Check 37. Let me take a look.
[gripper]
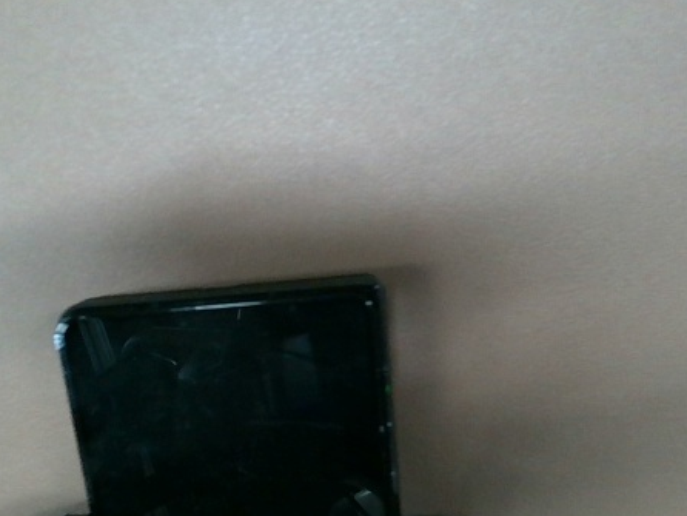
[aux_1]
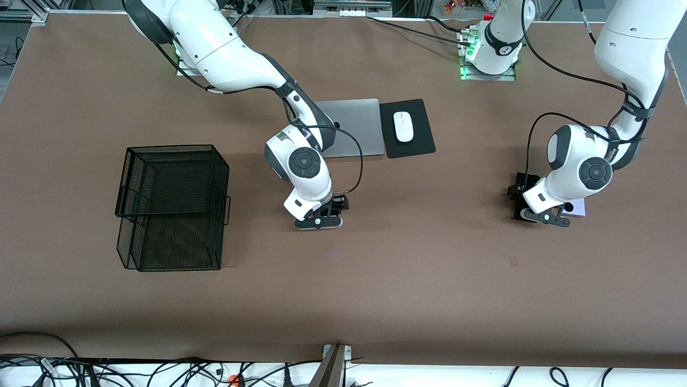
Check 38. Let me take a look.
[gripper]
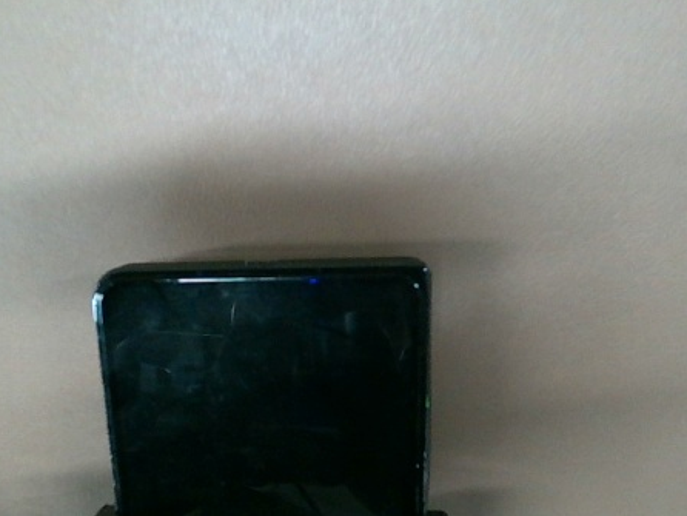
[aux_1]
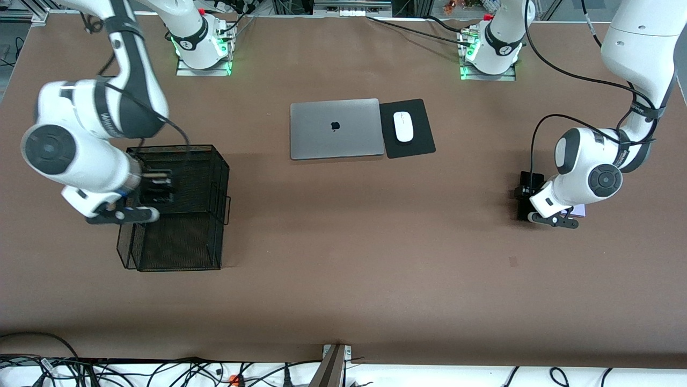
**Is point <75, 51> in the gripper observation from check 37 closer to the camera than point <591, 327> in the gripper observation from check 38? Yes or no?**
Yes

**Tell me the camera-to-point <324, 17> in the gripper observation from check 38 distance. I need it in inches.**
5.0 inches

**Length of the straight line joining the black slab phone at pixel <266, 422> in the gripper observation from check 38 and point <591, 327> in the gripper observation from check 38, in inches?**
3.2 inches

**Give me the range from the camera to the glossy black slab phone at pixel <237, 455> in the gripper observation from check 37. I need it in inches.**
4.9 inches

